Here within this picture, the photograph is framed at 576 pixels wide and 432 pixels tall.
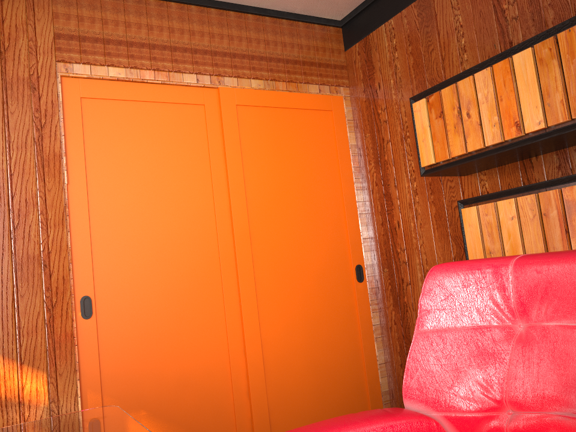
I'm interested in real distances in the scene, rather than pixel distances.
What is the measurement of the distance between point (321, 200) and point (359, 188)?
30 centimetres

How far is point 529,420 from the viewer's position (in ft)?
3.75

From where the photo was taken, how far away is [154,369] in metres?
2.67

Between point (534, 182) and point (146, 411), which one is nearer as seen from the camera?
point (534, 182)

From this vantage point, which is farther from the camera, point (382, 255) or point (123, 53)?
point (382, 255)

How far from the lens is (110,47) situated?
2.75 m

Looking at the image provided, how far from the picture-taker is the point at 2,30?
8.23 feet

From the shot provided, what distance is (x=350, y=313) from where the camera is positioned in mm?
3259

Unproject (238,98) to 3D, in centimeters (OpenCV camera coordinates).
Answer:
(-28, -68, 309)

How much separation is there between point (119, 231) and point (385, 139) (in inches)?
63.6

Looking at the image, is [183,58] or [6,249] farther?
[183,58]

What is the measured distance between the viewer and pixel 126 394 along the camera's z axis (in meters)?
2.59

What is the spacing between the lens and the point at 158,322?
2.72m

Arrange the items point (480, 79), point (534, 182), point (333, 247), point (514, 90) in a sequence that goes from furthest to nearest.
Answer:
point (333, 247) → point (534, 182) → point (480, 79) → point (514, 90)

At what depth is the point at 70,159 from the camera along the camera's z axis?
2.61 m

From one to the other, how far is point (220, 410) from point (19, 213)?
1.40 metres

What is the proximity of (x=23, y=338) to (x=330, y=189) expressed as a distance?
6.14 feet

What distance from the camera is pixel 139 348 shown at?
8.71ft

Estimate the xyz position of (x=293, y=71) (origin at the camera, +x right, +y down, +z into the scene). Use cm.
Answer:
(4, -89, 329)

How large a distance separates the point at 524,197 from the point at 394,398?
5.61ft

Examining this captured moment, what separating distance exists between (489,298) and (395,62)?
215 cm

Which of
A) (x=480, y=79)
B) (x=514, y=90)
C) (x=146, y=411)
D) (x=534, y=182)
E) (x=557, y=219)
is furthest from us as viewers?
(x=146, y=411)

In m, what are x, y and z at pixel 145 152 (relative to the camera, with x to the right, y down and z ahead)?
(-0.75, -0.34, 2.82)
